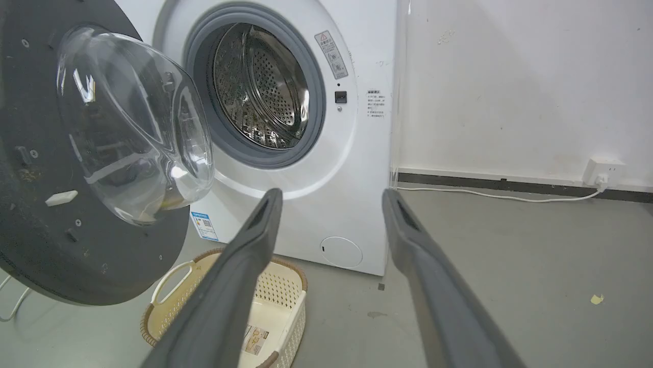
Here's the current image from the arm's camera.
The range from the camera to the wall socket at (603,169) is 0.78 meters.
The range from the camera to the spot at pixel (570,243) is 0.70 meters.
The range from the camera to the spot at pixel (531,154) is 0.86 meters.
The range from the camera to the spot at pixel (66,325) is 0.63 meters.
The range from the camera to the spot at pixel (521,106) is 0.80 meters.
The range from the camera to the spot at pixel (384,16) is 0.37 meters.
